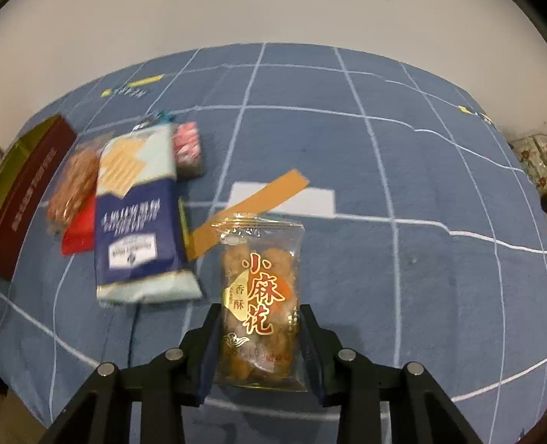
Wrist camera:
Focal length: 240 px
The estimated distance from the red packet @ x=82, y=231 to the pink packet @ x=187, y=148 is 109 mm.
The additional distance from the camera to the surface at x=318, y=102, beyond the red packet @ x=82, y=231, is 89 mm.
Between the surface at x=328, y=78 and the pink packet @ x=187, y=148, the one lying at greater depth is the surface at x=328, y=78.
Between the surface at x=407, y=72 and the surface at x=283, y=326, the one closer to the camera is the surface at x=283, y=326.
Measured from the camera, the surface at x=422, y=283 is 131 mm away.
Measured from the camera, the surface at x=126, y=140 is 141 mm away.
